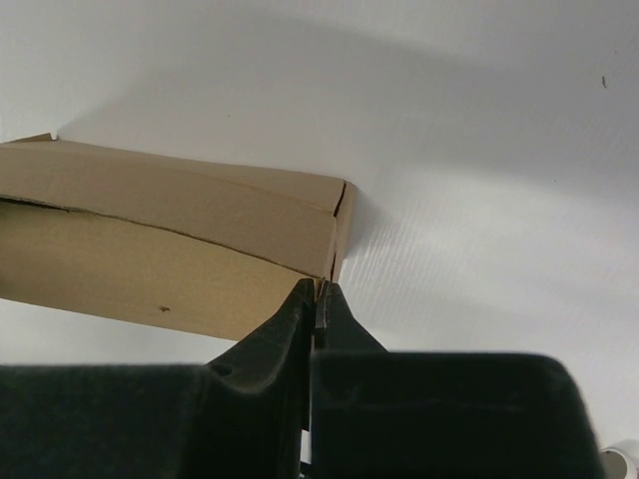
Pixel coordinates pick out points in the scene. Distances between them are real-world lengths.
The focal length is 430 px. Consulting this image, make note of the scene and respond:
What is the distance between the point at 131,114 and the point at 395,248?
0.170 meters

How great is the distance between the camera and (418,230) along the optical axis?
0.251 m

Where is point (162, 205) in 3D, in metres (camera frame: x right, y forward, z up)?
(-0.059, 0.164, 0.013)

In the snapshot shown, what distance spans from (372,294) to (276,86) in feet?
0.443

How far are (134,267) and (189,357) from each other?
15.2 cm

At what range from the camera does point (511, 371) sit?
32 millimetres

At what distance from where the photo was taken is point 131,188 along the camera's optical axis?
0.553 ft

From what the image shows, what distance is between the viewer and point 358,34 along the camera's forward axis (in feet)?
0.708

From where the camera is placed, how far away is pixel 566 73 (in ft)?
0.687

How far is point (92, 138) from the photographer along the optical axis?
0.256 meters

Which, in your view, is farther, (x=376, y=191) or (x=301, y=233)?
(x=376, y=191)

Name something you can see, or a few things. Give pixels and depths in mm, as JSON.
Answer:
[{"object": "paper box", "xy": [135, 239], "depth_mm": 173}]

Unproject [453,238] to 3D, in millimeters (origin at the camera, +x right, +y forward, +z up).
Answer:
(78, 250, 1)

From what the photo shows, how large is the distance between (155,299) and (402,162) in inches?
5.65

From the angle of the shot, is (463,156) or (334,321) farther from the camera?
(463,156)

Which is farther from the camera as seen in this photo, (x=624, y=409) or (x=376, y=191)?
(x=624, y=409)

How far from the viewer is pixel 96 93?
0.805 ft

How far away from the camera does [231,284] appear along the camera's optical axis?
174mm
